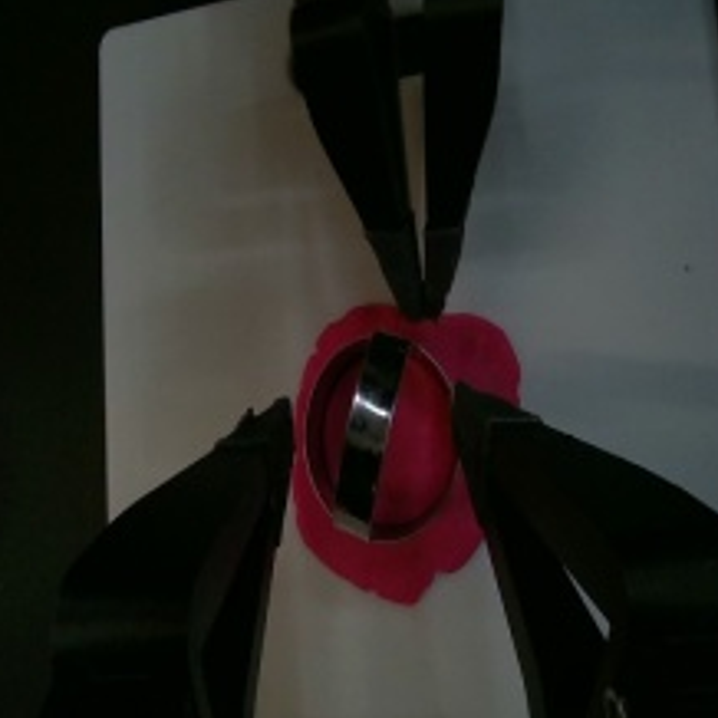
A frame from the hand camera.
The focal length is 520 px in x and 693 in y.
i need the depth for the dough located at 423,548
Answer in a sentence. That's 20.7 cm.
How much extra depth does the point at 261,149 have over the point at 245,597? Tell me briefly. Around 13.0 cm deeper.
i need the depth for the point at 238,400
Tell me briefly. About 23.0 cm.
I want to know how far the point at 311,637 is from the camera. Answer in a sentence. It's 21.6 cm away.
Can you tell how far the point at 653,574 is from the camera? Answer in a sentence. The camera is 7.2 cm from the point at 653,574.
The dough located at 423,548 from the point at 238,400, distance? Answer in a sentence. I'd say 9.3 cm.
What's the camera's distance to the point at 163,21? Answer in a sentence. I'd estimate 25.4 cm.
